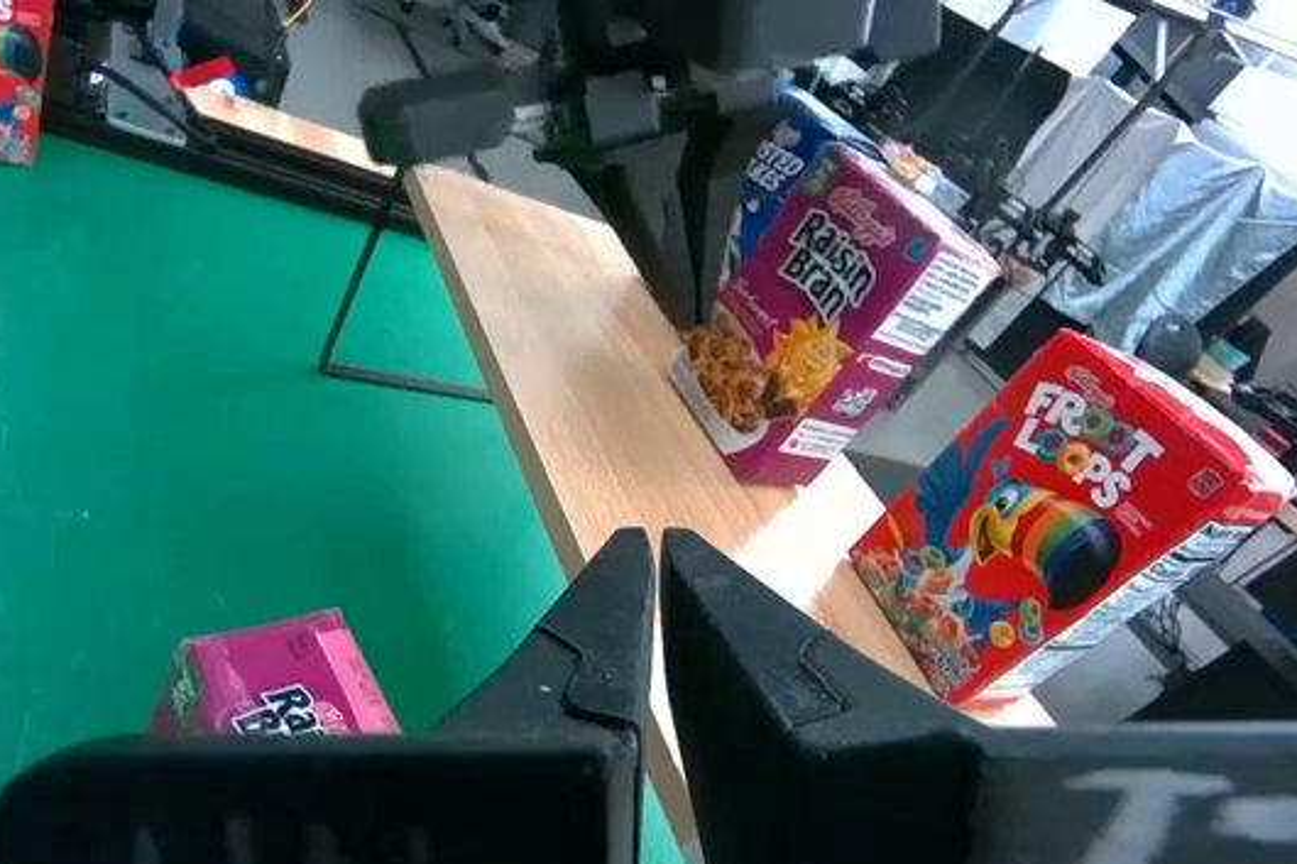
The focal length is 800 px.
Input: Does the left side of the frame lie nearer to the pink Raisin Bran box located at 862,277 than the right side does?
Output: no
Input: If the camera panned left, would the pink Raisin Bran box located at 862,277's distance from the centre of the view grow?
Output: yes
